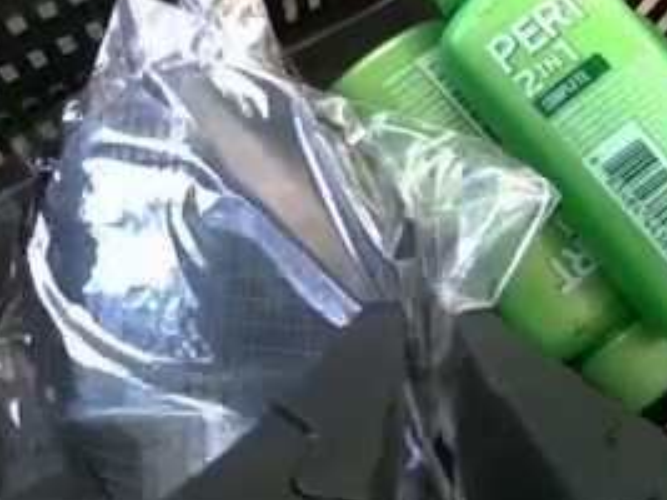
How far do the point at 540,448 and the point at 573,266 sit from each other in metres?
0.10

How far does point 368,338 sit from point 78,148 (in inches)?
3.28

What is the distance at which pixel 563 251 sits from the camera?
0.17m

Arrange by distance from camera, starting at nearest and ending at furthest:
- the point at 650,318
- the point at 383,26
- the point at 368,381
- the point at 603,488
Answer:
1. the point at 603,488
2. the point at 368,381
3. the point at 650,318
4. the point at 383,26

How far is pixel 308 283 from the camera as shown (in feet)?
0.42

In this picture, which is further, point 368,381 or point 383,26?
point 383,26

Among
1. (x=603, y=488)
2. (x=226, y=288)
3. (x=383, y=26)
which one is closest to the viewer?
(x=603, y=488)

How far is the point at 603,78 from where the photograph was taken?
0.514ft

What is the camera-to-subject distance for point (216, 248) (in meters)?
0.14

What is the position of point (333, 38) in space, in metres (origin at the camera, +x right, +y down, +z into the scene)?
(0.000, -0.055, 0.208)

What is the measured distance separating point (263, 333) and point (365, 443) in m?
0.06

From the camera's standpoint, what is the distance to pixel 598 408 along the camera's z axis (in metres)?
0.07

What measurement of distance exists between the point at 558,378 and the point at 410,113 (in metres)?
0.10

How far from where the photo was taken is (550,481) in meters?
0.07

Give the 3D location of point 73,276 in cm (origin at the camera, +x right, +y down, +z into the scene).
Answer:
(-4.7, 0.5, 14.7)

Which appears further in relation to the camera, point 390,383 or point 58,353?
point 58,353

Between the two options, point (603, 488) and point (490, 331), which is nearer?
point (603, 488)

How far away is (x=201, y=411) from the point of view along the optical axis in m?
0.14

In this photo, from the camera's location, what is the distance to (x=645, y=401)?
16.8 cm

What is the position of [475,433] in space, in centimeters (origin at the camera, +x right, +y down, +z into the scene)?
(1.5, 2.0, 8.8)

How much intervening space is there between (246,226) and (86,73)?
0.07 metres

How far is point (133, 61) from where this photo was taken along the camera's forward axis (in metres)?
0.15
